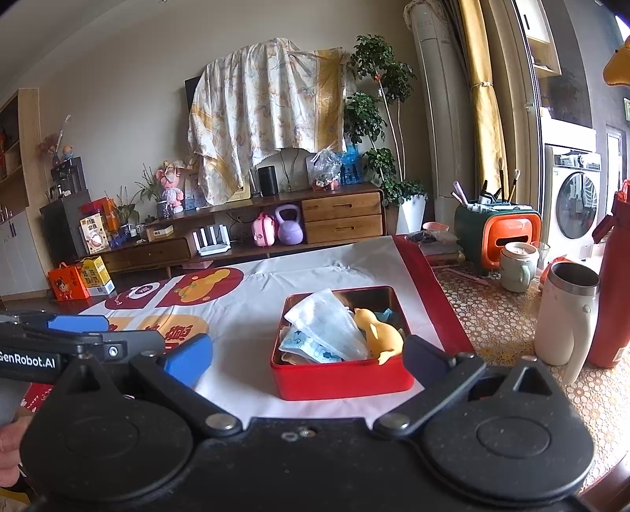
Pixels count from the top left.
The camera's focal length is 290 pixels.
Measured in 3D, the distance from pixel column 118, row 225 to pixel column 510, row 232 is 270.9 cm.
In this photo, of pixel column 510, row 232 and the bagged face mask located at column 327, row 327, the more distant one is pixel column 510, row 232.
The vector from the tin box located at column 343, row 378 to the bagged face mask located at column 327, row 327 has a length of 7.4 cm.
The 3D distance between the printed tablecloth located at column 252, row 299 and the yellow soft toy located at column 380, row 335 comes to 35.7 cm.
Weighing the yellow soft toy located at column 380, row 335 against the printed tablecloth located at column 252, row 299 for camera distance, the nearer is the yellow soft toy.
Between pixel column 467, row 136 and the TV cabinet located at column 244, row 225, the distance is 169.5 cm.
